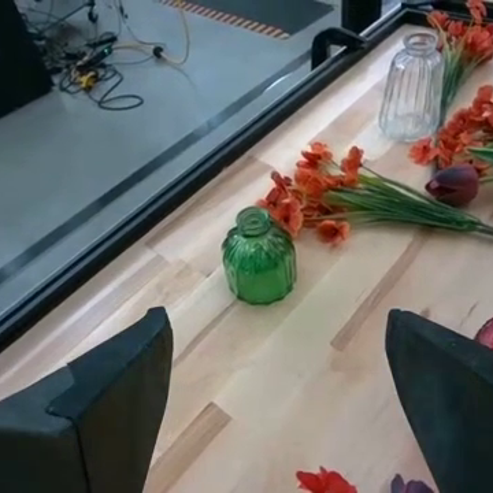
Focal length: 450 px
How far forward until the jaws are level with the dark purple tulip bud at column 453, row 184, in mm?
Something like 324 millimeters.

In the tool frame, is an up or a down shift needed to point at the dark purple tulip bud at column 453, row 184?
Go down.

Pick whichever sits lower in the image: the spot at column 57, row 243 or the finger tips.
The finger tips are lower in the image.

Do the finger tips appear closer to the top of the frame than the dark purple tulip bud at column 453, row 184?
No.

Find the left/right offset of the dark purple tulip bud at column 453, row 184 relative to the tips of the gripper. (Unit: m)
Should be 0.193 meters to the right.

